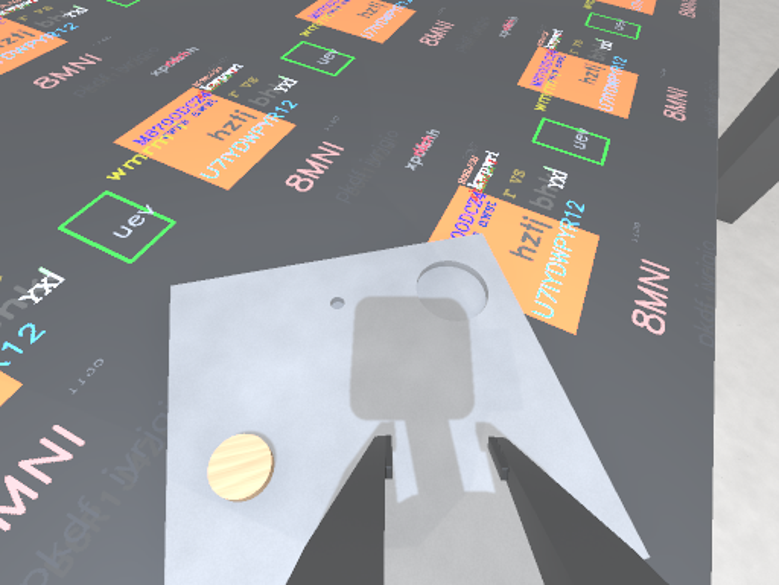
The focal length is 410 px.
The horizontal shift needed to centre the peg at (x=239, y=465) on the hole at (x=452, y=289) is 0.13 m.
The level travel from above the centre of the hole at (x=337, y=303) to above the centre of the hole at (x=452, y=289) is 0.06 m.
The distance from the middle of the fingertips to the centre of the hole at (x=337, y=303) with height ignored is 0.09 m.
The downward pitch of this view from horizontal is 56°.
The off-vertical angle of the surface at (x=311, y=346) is 90°.
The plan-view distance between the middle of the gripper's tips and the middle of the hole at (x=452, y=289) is 0.09 m.
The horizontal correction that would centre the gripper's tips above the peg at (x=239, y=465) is 0.07 m.
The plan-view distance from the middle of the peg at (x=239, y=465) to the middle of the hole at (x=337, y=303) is 0.09 m.
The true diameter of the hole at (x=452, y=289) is 0.04 m.
